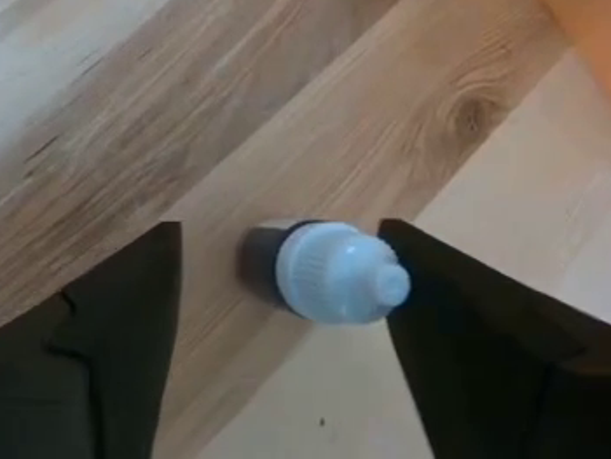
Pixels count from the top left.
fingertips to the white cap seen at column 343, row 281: 1.9 cm
